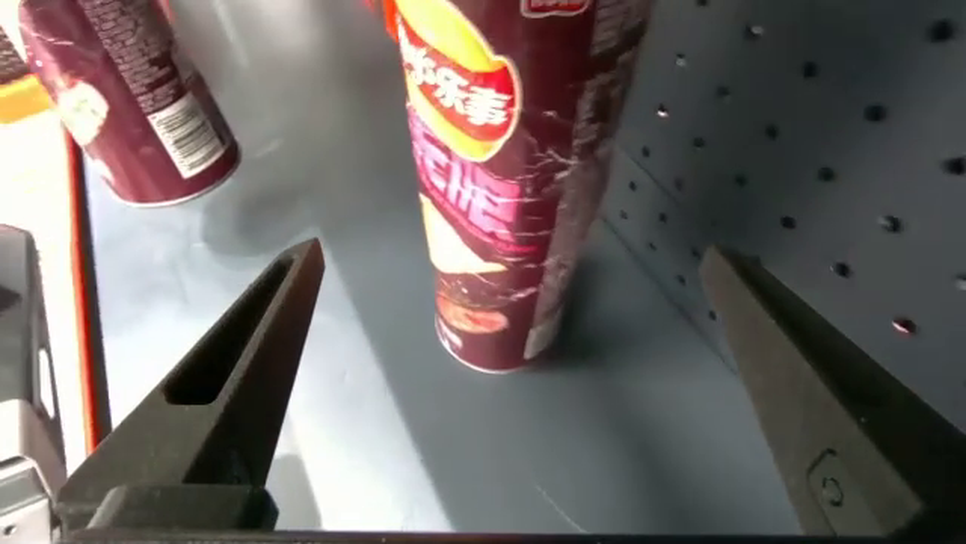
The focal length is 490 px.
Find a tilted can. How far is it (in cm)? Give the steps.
Location: (130, 91)
Endpoints: (65, 124), (184, 56)
Size in the image = √((184 − 65)² + (124 − 56)²) = 137 px
Actual size ≈ 6.0 cm
Depth = focal length × actual size ÷ size in the image = 490 × 6.0 ÷ 137 = 21.5 cm
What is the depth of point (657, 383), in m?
0.253
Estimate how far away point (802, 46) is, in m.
0.157
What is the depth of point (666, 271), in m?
0.270
